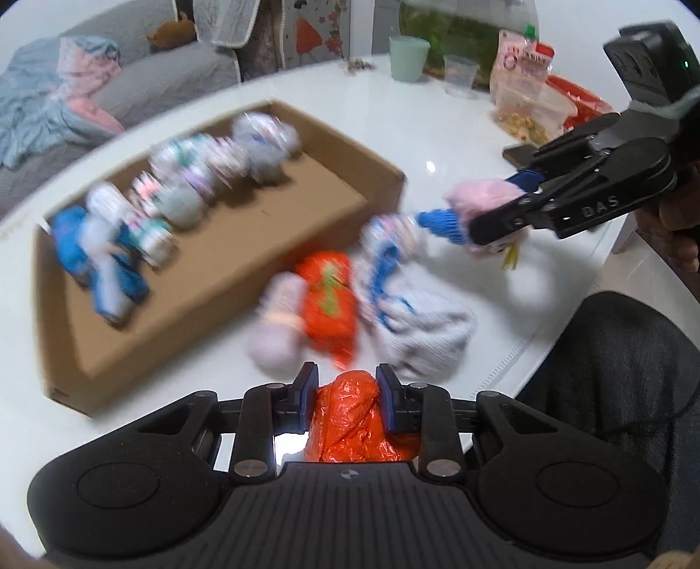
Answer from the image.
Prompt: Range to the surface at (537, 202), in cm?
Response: about 14.4 cm

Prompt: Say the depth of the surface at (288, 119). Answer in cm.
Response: about 31.2 cm

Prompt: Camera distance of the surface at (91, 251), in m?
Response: about 0.188 m

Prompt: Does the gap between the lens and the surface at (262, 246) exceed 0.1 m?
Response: yes

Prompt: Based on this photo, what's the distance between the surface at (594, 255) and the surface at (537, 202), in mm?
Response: about 197 mm

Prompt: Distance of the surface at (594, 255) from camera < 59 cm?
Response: yes

